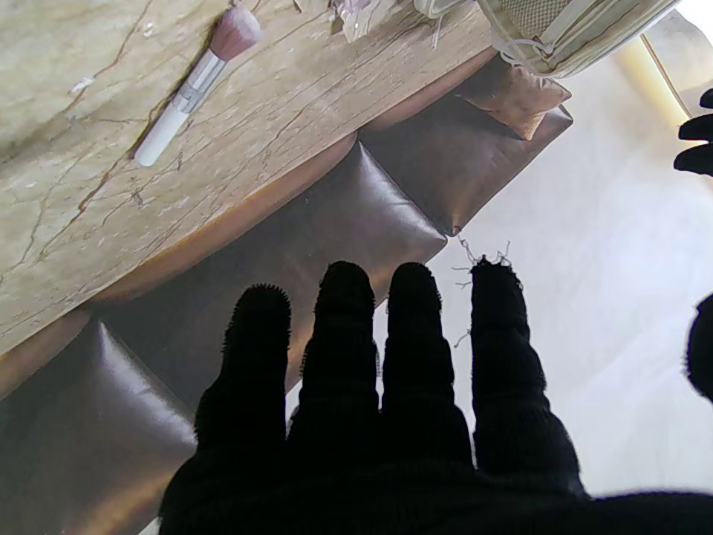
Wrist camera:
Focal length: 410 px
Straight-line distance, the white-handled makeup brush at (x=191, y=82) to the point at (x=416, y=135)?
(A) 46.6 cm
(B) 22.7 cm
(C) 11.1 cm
(A)
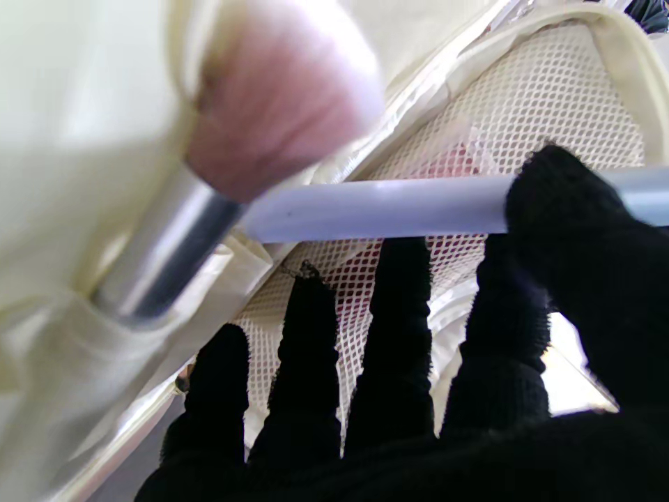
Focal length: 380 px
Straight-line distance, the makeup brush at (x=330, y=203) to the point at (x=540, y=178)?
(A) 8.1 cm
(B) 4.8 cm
(B)
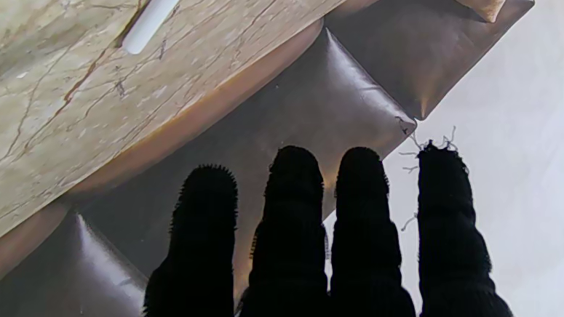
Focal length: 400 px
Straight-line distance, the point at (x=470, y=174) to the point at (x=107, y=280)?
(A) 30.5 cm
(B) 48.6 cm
(B)
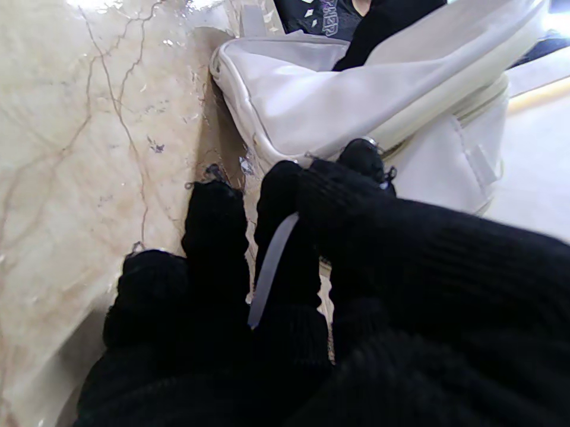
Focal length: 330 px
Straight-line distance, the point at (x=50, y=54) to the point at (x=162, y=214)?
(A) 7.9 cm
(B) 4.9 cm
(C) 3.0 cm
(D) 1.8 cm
(A)
